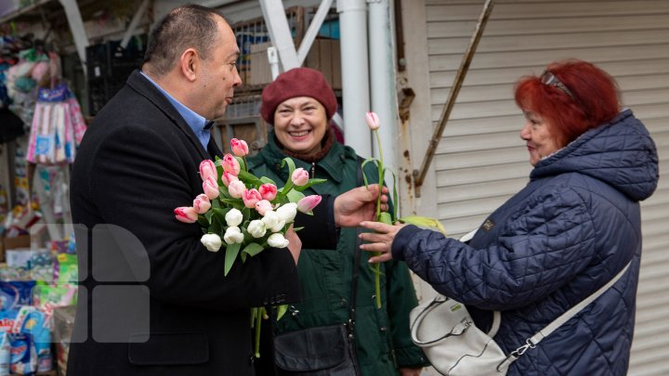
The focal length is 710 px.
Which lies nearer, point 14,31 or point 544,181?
point 544,181

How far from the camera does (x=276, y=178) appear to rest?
277cm

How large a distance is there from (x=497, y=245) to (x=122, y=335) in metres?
1.11

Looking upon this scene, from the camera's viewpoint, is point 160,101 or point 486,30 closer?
point 160,101

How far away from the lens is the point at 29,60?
6.41m

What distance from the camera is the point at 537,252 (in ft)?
6.68

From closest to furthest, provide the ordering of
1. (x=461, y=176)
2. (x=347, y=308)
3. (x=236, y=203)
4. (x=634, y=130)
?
(x=236, y=203)
(x=634, y=130)
(x=347, y=308)
(x=461, y=176)

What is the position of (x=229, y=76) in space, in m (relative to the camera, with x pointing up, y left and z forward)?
(0.32, 0.30, 2.01)

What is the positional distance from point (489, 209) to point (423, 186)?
43 centimetres

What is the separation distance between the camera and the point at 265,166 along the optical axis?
2822mm

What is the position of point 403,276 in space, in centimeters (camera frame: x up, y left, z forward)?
(-35, -28, 283)

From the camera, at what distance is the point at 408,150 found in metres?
3.50

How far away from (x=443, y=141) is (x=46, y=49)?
457cm

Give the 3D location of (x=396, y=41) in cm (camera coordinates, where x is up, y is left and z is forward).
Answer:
(72, -30, 347)

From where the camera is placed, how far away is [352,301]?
2.67 metres

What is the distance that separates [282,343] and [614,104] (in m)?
1.38

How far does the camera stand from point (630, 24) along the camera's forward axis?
399 cm

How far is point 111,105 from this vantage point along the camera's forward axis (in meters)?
1.87

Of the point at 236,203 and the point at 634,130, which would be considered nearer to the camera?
the point at 236,203

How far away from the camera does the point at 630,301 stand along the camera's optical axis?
2193mm

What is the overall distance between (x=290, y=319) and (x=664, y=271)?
2.54 metres

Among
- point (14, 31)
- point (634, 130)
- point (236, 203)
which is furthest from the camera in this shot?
point (14, 31)

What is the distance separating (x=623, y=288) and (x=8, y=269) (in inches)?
197
